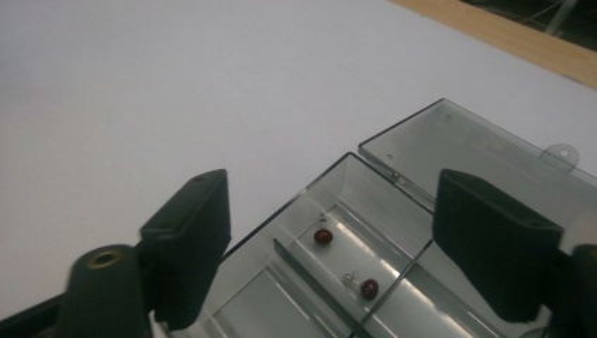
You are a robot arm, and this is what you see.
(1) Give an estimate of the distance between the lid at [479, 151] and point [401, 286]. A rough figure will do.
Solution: They're about 120 mm apart.
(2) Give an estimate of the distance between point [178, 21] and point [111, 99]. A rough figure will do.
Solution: They're about 130 mm apart.
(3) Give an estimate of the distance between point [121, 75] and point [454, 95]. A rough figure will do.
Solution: They're about 301 mm apart.
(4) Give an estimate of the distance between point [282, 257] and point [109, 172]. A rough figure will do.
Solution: They're about 145 mm apart.
